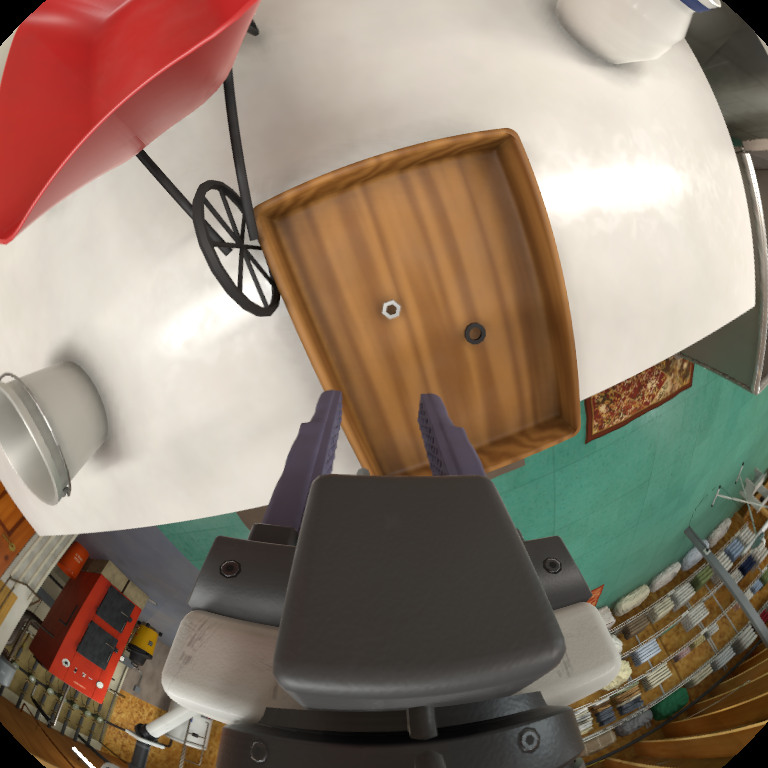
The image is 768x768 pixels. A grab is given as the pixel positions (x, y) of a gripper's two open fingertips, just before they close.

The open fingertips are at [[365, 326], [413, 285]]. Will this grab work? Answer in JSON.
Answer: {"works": true}

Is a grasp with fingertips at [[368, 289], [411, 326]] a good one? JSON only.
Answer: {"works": true}

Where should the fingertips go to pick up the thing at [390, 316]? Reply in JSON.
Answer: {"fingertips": [[371, 315], [410, 300]]}

